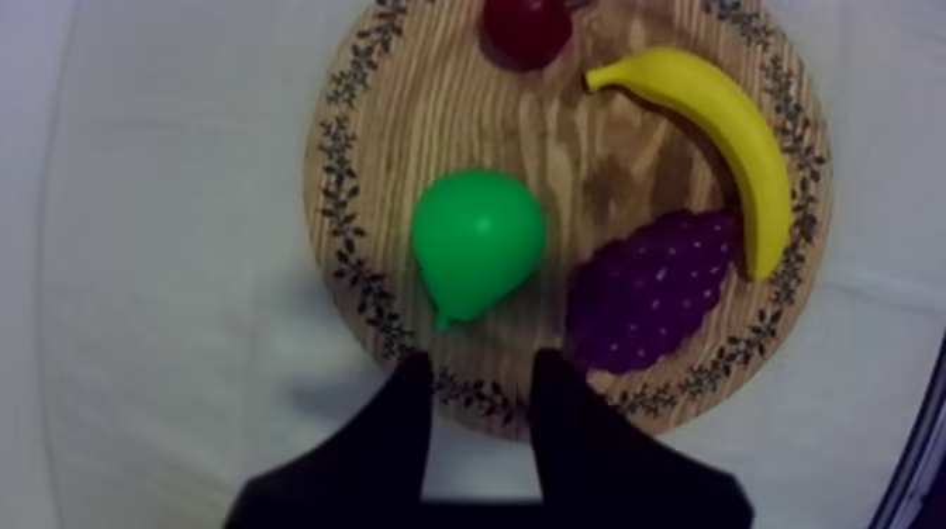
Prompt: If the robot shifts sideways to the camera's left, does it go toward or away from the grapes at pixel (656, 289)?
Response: away from

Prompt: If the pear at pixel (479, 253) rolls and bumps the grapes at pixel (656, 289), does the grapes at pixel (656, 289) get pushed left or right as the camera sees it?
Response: right

